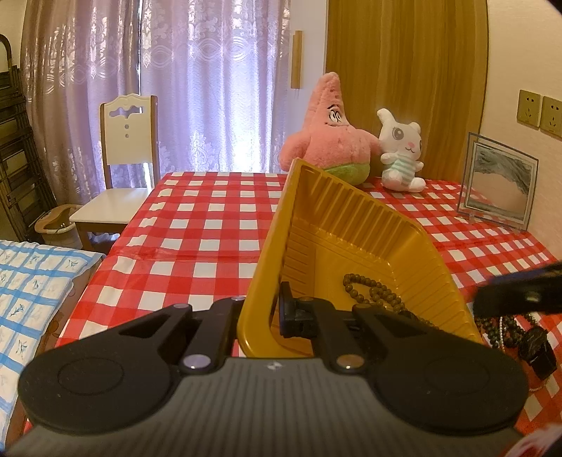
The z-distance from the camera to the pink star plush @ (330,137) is 0.467 m.
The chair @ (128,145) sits 1.242 m from the camera.
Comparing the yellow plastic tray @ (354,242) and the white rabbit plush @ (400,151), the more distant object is the white rabbit plush.
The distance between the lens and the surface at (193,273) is 0.301 m.
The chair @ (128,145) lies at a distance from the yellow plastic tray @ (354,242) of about 1.362 m.
